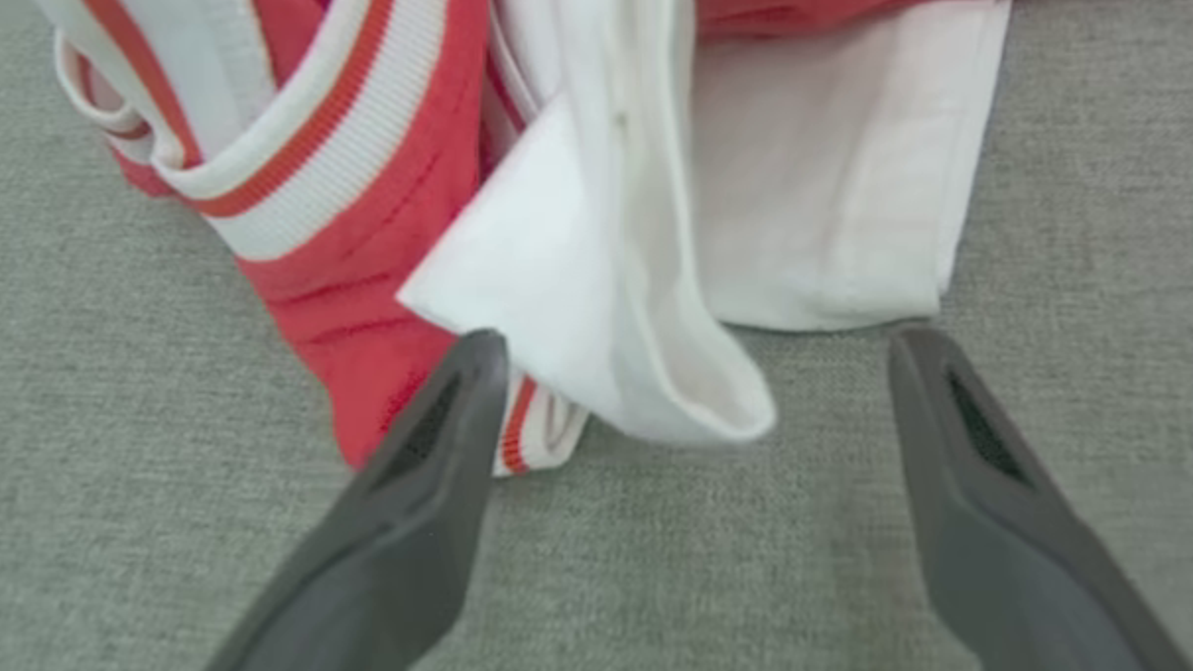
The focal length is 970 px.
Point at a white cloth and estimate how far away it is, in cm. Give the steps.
Position in the image: (806, 248)
Edges: (499, 23), (977, 151)
Apparent span = sqrt((977 - 499)^2 + (151 - 23)^2) = 495 px
Physical span: about 7.9 cm
Depth = focal length * physical span / apparent span = 970 * 7.9 / 495 = 15.5 cm
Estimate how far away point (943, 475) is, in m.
0.081
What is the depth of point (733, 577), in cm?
13.1
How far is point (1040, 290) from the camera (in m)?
0.147
